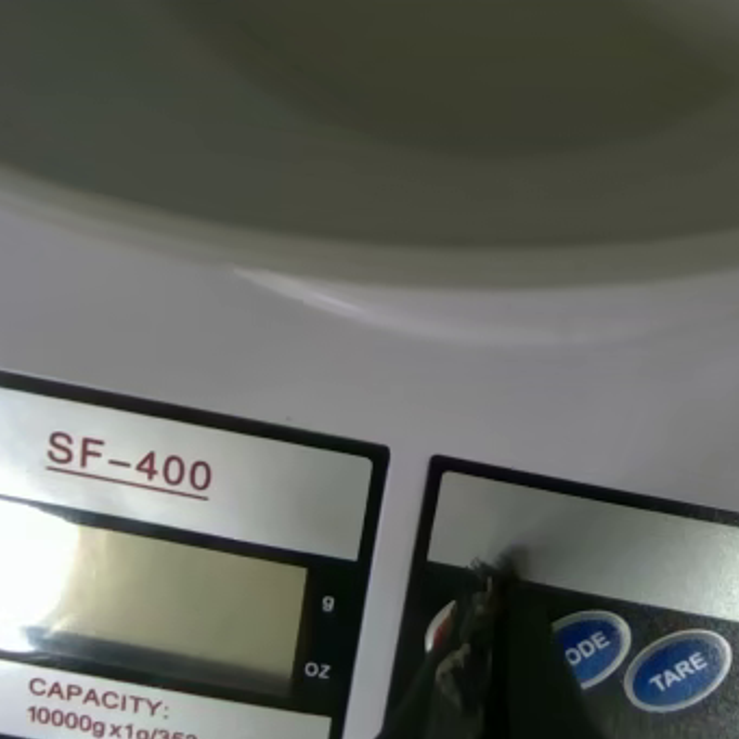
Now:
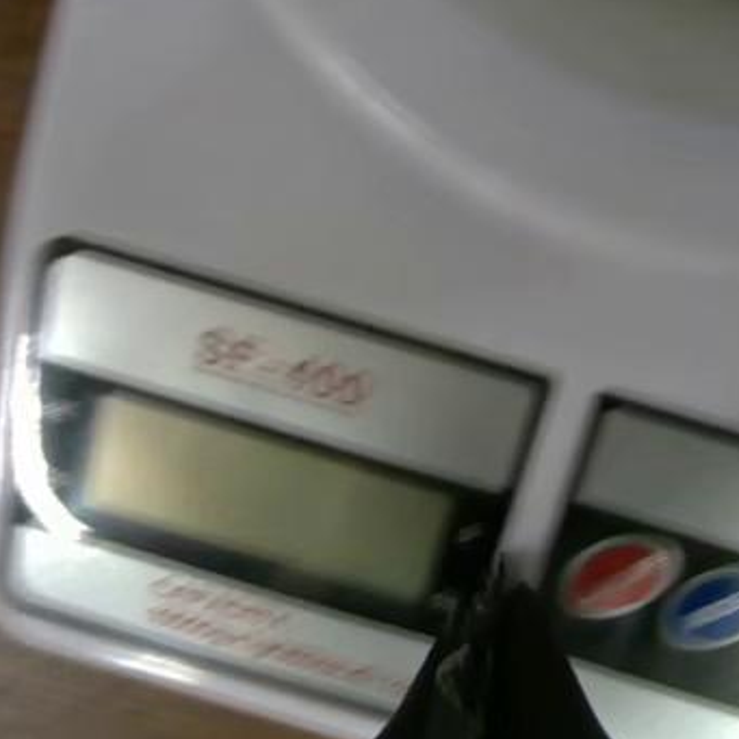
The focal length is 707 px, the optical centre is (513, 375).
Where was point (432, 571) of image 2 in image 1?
[301, 643]
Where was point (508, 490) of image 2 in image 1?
[365, 558]
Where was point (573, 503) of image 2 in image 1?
[424, 566]
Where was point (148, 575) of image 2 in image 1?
[24, 674]
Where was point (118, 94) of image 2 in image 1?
out of view
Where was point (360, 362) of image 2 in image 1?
[206, 449]
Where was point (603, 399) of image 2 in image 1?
[438, 463]
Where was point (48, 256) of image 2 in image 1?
out of view
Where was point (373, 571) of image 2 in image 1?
[244, 648]
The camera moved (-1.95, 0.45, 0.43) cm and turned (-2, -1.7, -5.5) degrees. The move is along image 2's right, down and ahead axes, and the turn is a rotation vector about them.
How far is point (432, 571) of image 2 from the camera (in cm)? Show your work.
Same point in image 1: (301, 643)
Lens distortion: small
With the camera's turn undone = (301, 643) rotated by (2, 1.7, 5.5) degrees = (303, 593)
Parallax in x = 303 - 432 = -129 px
Pixels from centre = 303 - 513 = -210 px
Depth = (focal length × move right - pixels from centre × move ahead) / parallax = (707 × (-1.95) - (-210) × 0.43) / (-129) = (-1378.65 - (-90.3)) / (-129) = -1288.35 / (-129) = 10.0 cm
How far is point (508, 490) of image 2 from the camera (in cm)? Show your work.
Same point in image 1: (365, 558)
Lens distortion: small
With the camera's turn undone = (365, 558) rotated by (2, 1.7, 5.5) degrees = (372, 517)
Parallax in x = 372 - 508 = -136 px
Pixels from centre = 372 - 513 = -141 px
Depth = (focal length × move right - pixels from centre × move ahead) / parallax = (707 × (-1.95) - (-141) × 0.43) / (-136) = (-1378.65 - (-60.63)) / (-136) = -1318.02 / (-136) = 9.7 cm
